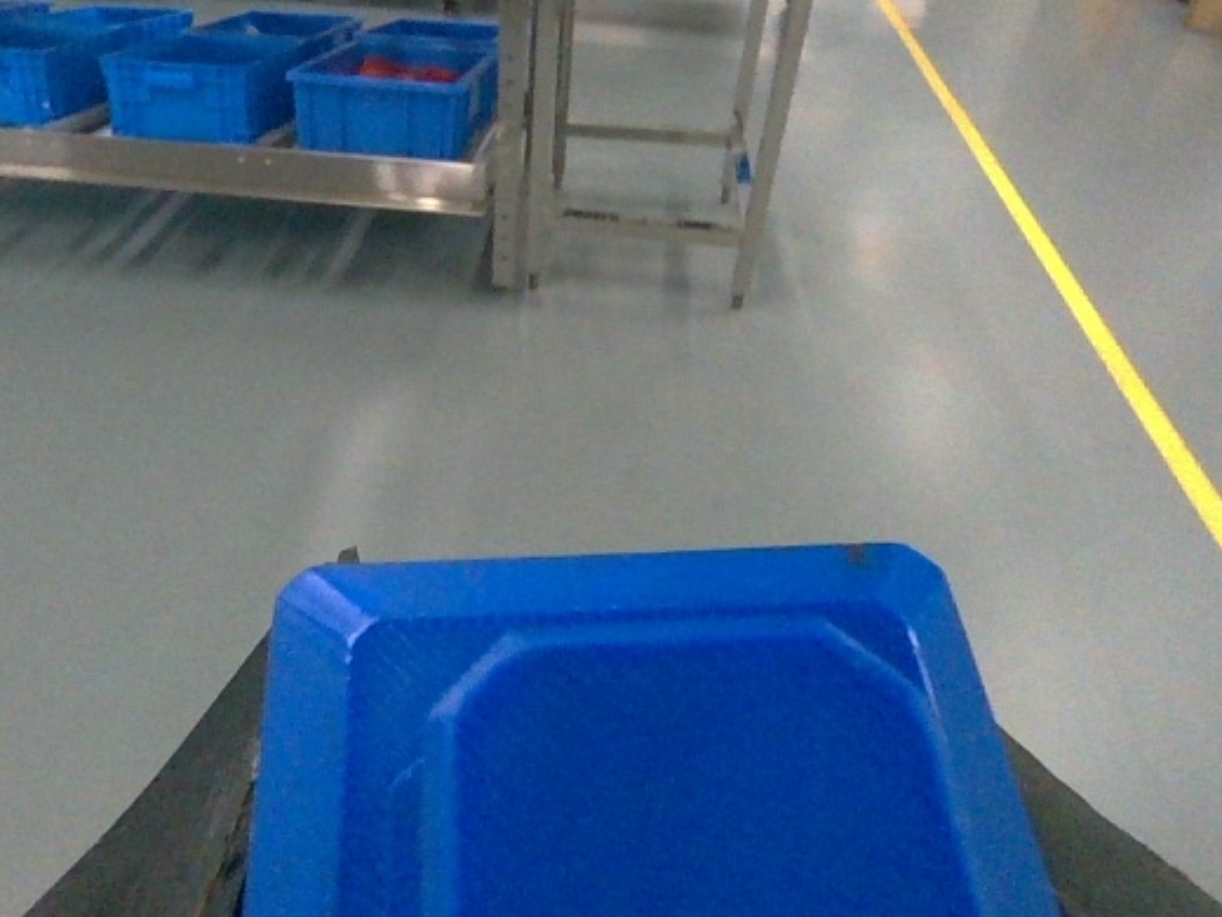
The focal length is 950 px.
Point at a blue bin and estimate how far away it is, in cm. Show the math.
Pixel: (743, 744)
Opposite edges: (262, 741), (999, 741)
Apparent size = 999 - 262 = 737 px
Actual size ≈ 5.1 cm
Distance = focal length × actual size / apparent size = 950 × 5.1 / 737 = 6.6 cm
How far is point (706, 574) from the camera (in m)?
0.067
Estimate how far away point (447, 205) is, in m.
1.916
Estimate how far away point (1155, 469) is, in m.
1.724
